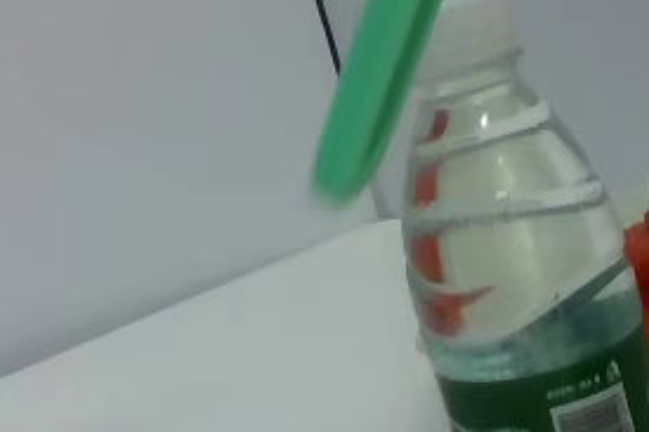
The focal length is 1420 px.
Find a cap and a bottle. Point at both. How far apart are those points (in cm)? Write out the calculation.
Cap: pixel (470, 34), depth ≈ 35.9 cm
Bottle: pixel (525, 284), depth ≈ 36.4 cm
Gap in the image plane ≈ 6.5 cm
Depth gap = 36.4 - 35.9 = 0.5 cm
Total distance = √(gap in the image plane² + depth gap²) = √(6.5² + 0.5²) = 6.5 cm
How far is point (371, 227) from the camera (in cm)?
94.7
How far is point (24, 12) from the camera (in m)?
0.84
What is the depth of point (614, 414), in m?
0.37
